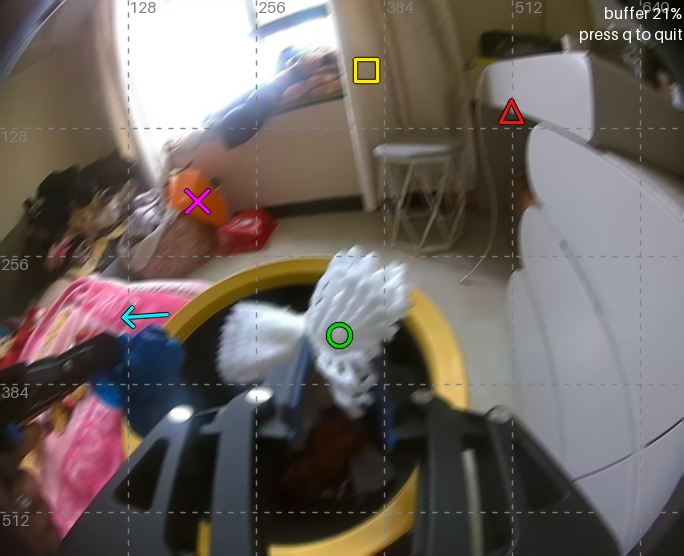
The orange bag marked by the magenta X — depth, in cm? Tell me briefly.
Approximately 130.4 centimeters.
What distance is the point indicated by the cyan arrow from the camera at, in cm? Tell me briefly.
Roughly 31.0 centimeters.
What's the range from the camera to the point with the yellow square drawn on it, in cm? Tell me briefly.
Maybe 80.3 centimeters.
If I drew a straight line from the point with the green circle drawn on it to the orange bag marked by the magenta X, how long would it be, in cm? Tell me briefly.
Roughly 154.0 centimeters.
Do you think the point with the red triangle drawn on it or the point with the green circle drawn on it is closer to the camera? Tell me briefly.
The nearer one is the point with the green circle drawn on it.
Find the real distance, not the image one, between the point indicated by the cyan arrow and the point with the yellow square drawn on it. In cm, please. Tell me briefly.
About 112.9 centimeters, straight-line.
